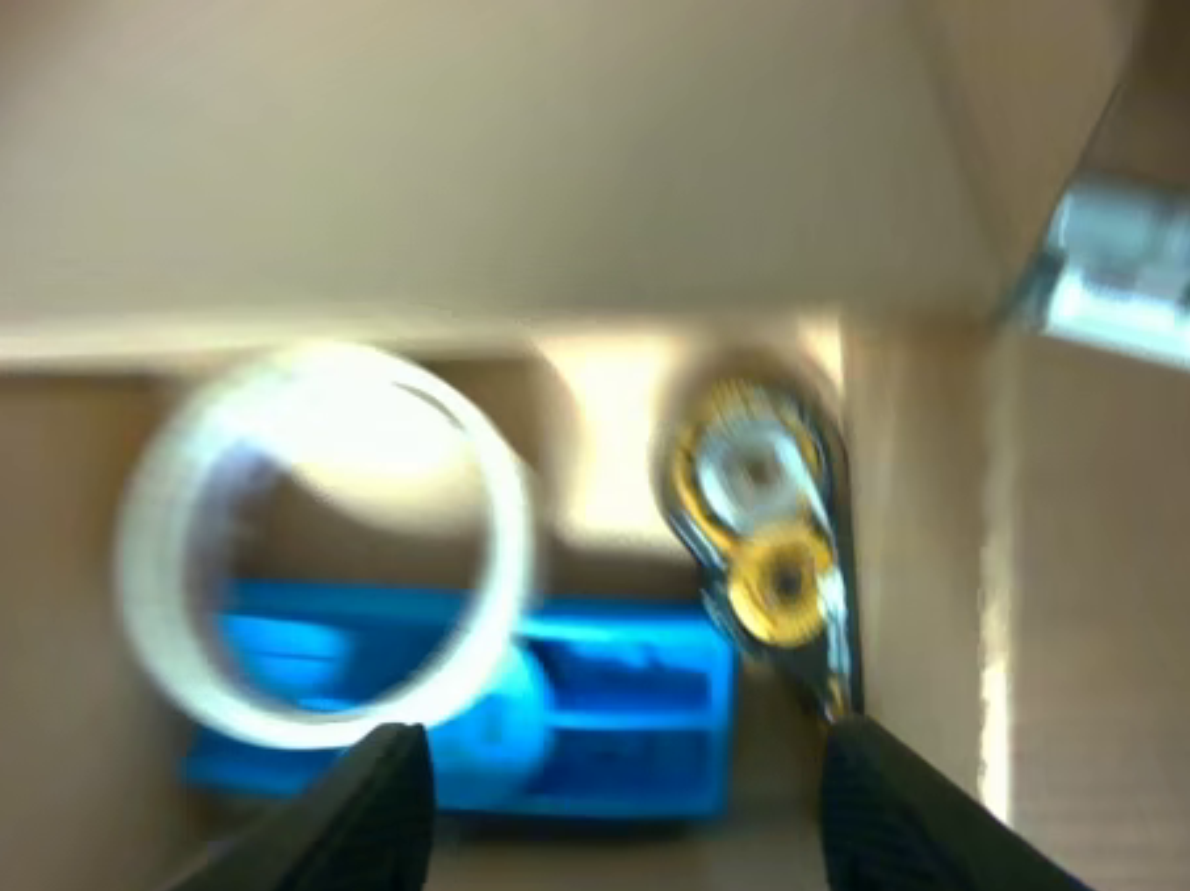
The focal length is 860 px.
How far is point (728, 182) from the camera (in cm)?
14.8
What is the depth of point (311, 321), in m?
0.132
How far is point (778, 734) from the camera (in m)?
0.237
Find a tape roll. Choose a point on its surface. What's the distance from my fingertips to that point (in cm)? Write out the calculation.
Where the fingertips would meet: pixel (618, 782), depth ≈ 9.5 cm
Tape roll: pixel (227, 437), depth ≈ 21.0 cm
Ahead = object depth − fingertip depth = 21.0 − 9.5 = 11.5 cm
Right of the fingertips ≈ -9.7 cm
Down from the fingertips ≈ -4.3 cm
Distance = √(ahead² + right² + down²) = √(11.5² + (-9.7)² + (-4.3)²) = 15.6 cm
